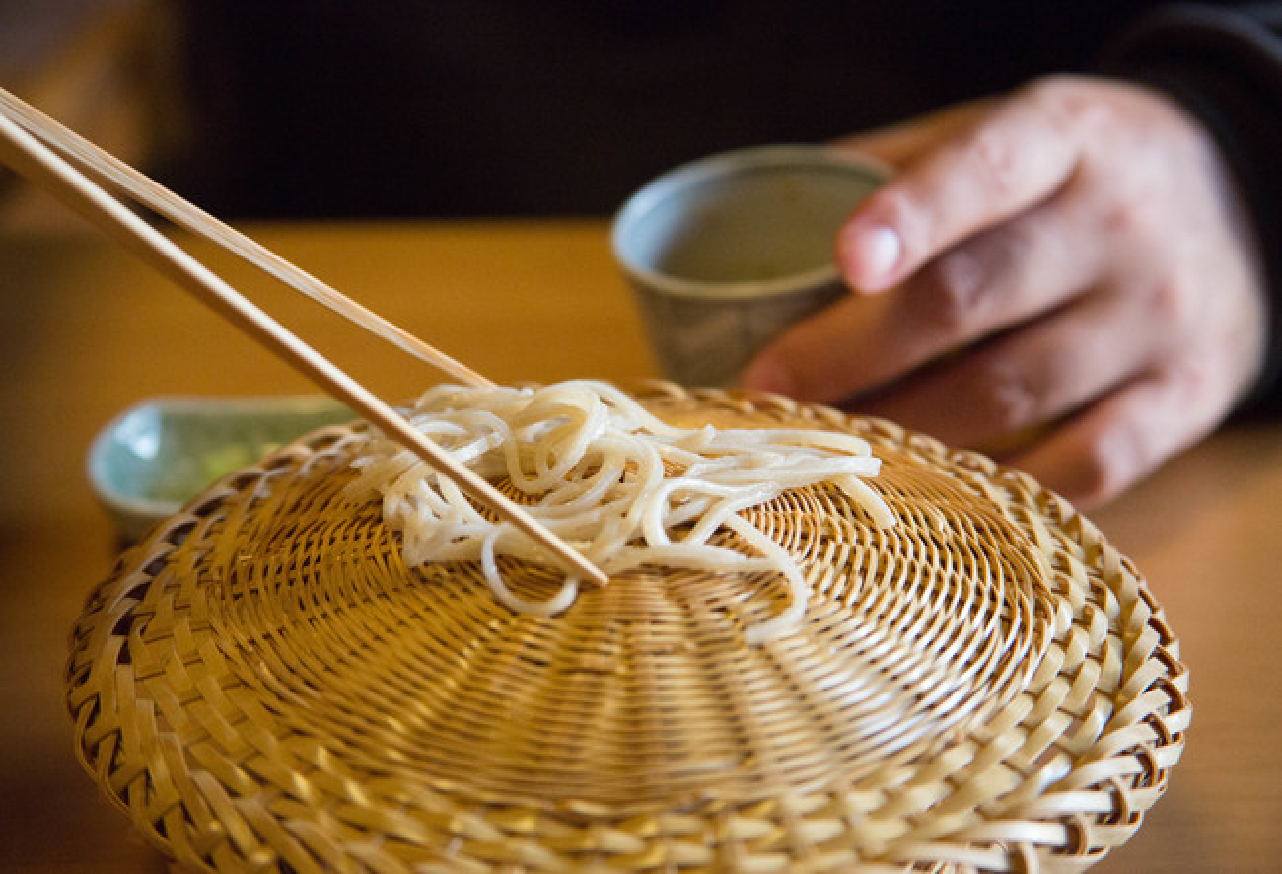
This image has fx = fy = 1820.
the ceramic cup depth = 533mm
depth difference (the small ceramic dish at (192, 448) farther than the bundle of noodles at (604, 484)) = 140mm
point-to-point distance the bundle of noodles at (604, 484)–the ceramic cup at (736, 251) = 164mm
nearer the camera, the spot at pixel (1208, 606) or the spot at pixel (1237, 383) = the spot at pixel (1208, 606)
